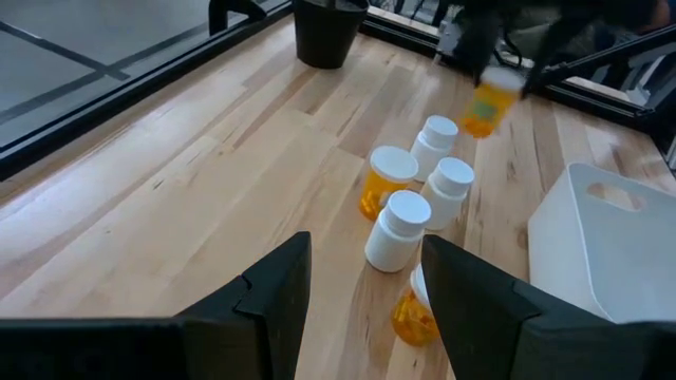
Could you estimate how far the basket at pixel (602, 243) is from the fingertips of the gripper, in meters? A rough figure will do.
Around 0.38 meters.
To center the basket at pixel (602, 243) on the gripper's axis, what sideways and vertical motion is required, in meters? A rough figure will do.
0.27 meters to the right / 0.12 meters down.
